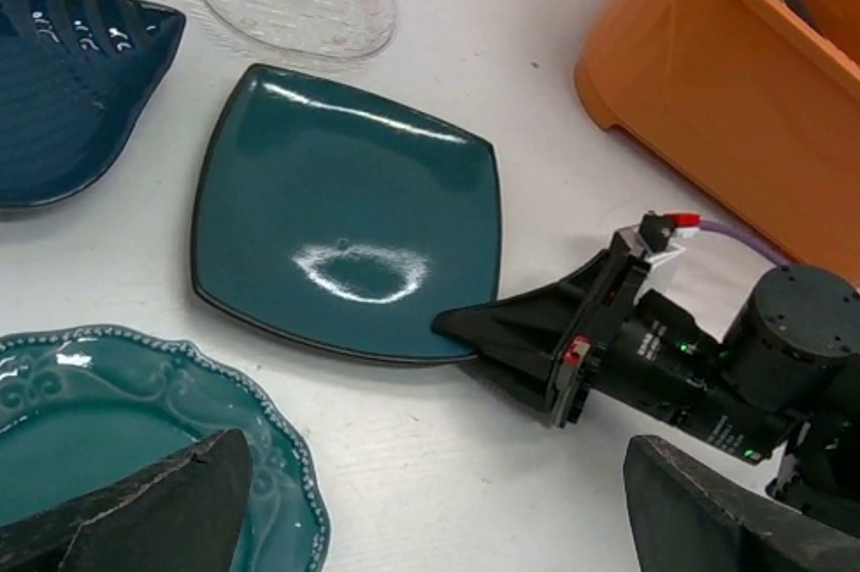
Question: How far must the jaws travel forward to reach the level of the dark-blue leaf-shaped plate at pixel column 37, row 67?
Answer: Close to 27.2 cm.

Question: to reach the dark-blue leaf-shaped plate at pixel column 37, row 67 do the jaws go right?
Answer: No

